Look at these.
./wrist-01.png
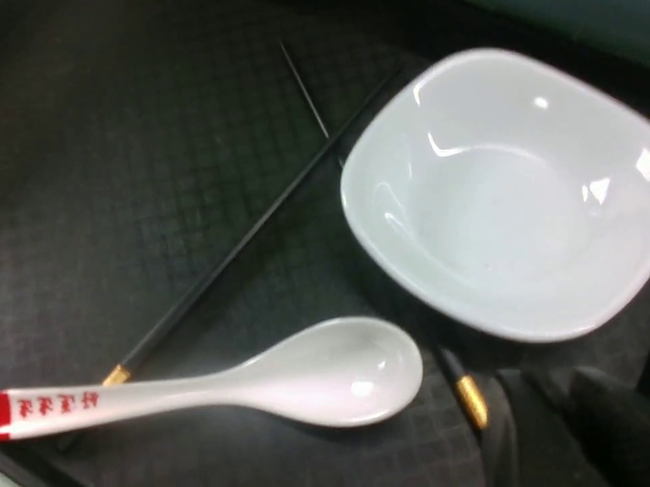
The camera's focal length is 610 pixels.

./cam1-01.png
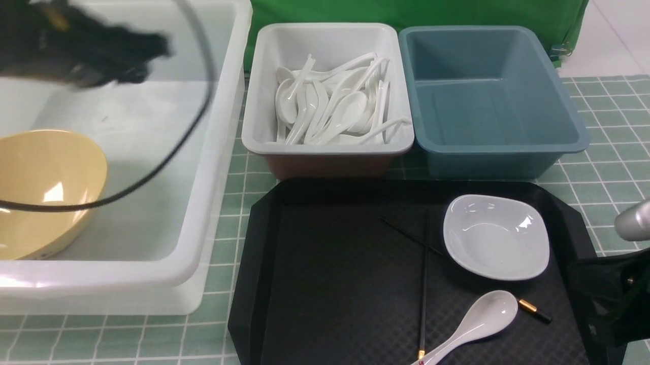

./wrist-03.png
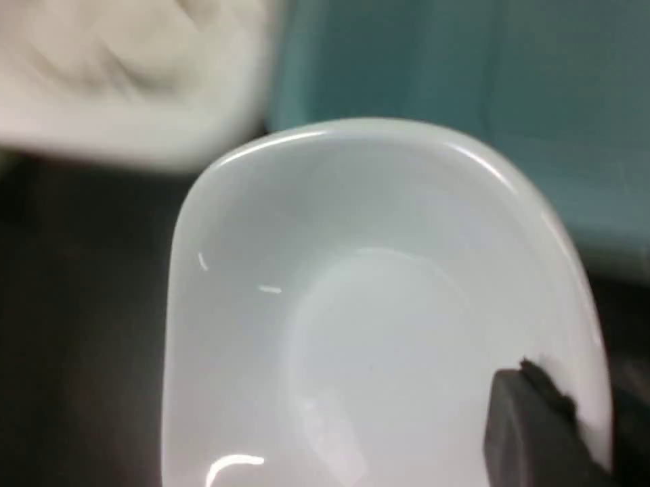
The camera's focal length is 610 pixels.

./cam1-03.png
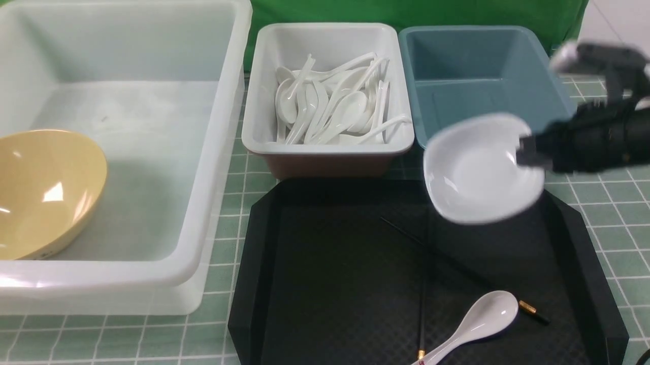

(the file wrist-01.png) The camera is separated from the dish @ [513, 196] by 282 mm.
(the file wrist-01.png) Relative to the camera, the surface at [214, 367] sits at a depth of 259 mm.
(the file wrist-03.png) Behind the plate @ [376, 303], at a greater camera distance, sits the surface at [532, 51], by 145 mm.
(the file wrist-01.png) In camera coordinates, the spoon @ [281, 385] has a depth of 244 mm.
